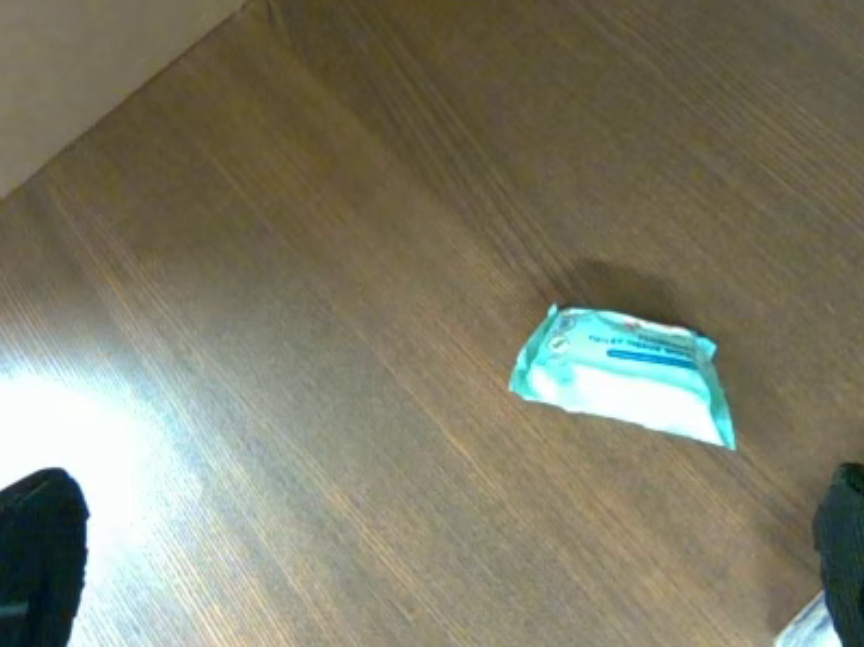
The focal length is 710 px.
* **the wipes pack maximum length:** 115mm
* **measured depth of the wipes pack:** 388mm
* **width of the wipes pack:** 60mm
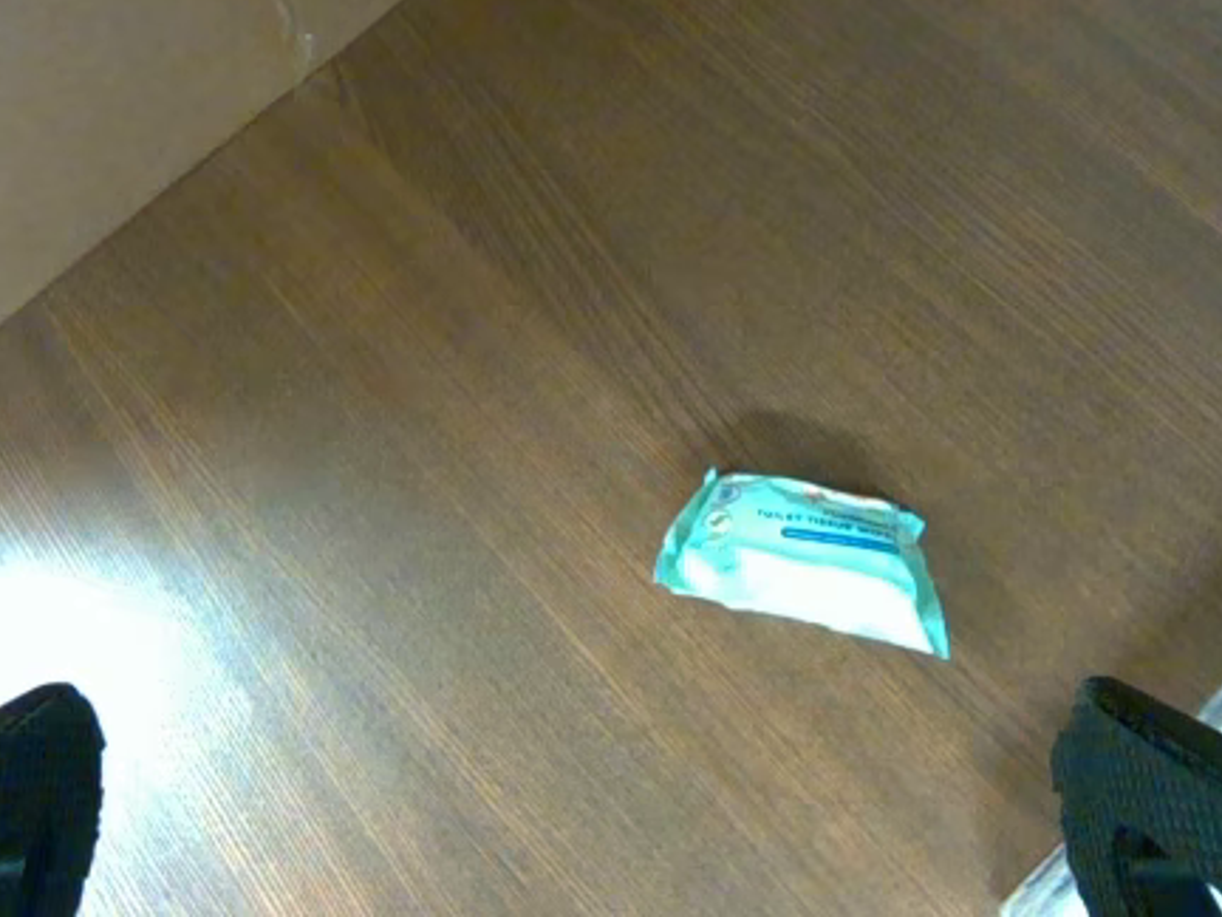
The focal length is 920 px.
* **measured depth of the wipes pack:** 386mm
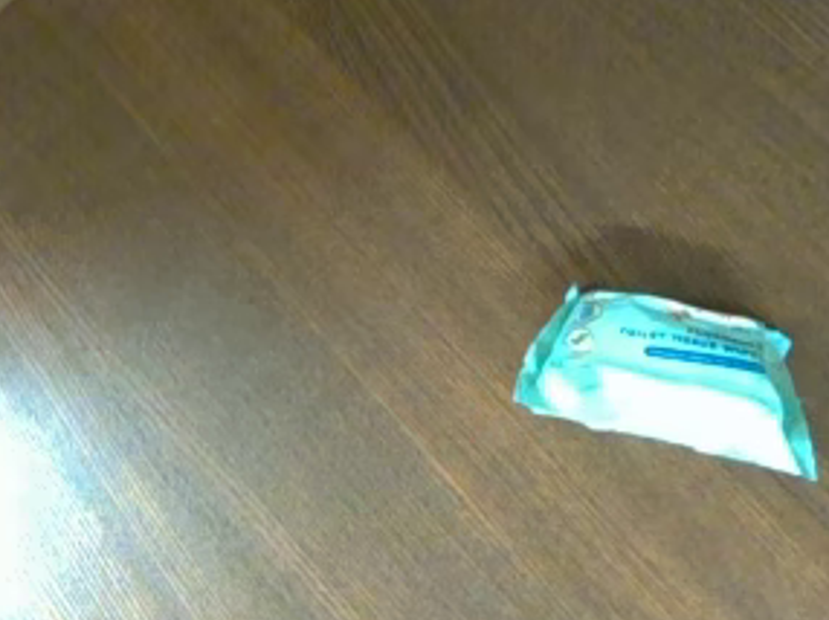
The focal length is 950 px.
* **measured depth of the teal wipes packet:** 388mm
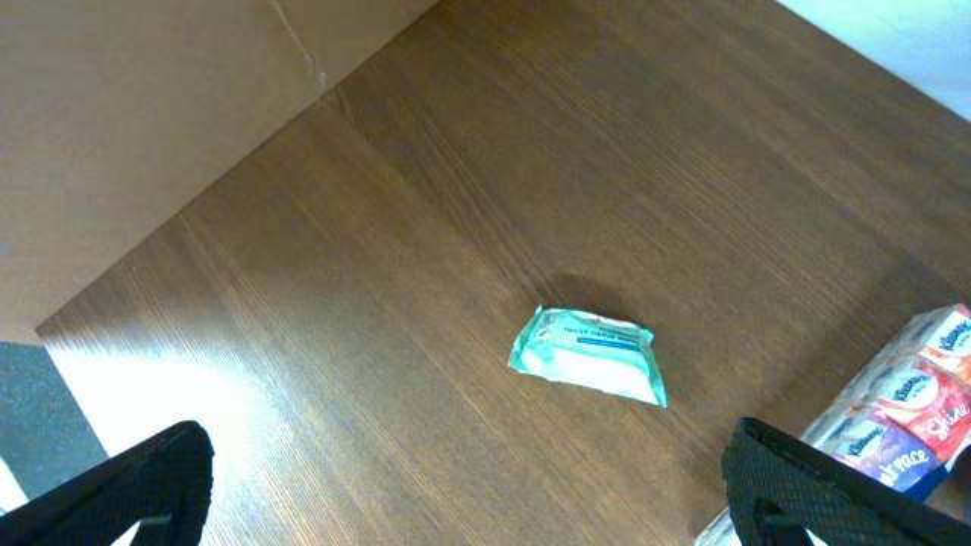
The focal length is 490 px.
* **measured depth of the teal wipes packet:** 386mm
